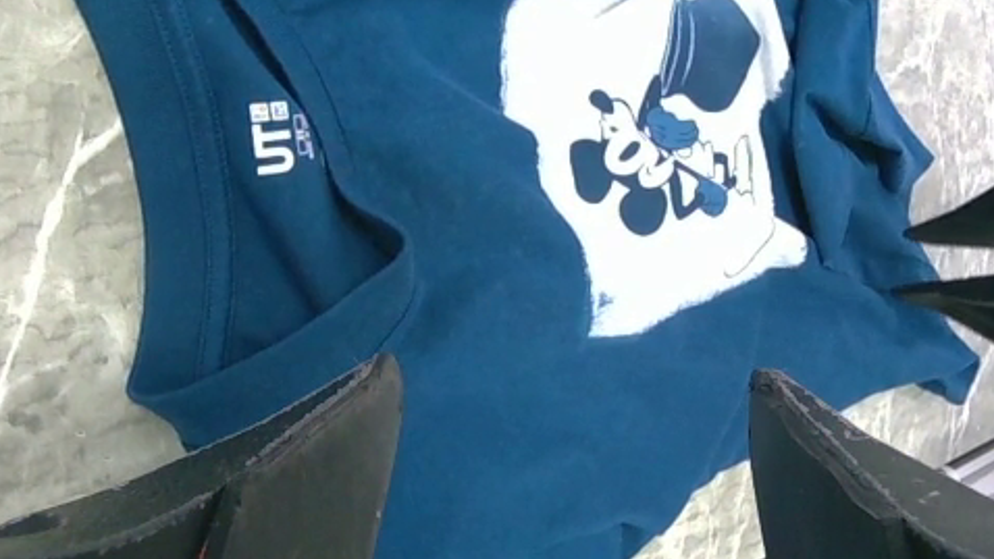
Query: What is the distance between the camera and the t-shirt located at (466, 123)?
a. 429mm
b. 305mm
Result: b
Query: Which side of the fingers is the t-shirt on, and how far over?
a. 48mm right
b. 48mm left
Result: b
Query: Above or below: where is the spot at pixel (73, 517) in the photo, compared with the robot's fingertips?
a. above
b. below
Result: b
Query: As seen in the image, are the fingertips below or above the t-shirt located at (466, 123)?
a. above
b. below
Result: b
